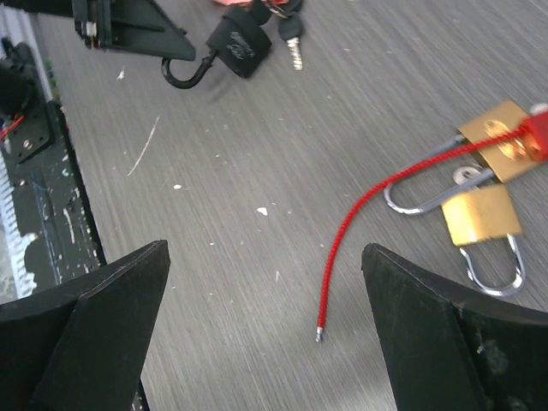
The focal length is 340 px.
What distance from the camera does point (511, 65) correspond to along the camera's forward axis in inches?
11.28

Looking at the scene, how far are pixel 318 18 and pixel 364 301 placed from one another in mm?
295

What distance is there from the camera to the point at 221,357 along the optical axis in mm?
316

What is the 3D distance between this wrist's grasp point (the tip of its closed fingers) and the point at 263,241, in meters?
0.18

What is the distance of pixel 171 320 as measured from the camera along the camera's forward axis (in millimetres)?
340

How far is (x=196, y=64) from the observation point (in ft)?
1.31

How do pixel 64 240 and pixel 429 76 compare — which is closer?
pixel 429 76

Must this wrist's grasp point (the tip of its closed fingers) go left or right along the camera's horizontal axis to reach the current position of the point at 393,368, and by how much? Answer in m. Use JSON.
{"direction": "right", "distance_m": 0.044}

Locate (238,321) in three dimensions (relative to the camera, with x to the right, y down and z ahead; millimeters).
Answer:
(-29, 106, 318)

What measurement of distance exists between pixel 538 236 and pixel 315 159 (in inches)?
7.46

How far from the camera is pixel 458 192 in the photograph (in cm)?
26.1

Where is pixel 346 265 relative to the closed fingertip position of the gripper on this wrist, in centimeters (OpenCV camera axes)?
(7.0, 3.1, 14.7)

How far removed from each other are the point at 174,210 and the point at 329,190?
0.555ft

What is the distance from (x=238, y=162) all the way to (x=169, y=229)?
10.4 cm

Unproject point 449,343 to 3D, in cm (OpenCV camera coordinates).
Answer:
(4.2, 3.2, 7.8)

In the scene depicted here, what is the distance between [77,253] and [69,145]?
155mm

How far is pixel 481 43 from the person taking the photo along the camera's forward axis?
0.980 feet

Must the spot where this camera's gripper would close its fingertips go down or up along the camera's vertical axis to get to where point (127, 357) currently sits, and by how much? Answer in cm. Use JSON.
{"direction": "down", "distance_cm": 3.0}

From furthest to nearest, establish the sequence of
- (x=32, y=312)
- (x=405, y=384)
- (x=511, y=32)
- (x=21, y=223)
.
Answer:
(x=21, y=223), (x=511, y=32), (x=405, y=384), (x=32, y=312)

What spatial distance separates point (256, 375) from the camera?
0.989 ft

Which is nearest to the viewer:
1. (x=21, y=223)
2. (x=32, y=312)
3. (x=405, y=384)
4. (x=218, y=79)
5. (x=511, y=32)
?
(x=32, y=312)

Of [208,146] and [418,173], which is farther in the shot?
[208,146]

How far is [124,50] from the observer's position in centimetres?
30.0

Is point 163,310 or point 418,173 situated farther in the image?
point 163,310

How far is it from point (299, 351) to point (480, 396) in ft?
0.79

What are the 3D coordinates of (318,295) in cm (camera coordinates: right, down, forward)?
(4.4, 7.7, 29.8)

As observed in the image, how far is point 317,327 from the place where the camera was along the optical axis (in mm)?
293
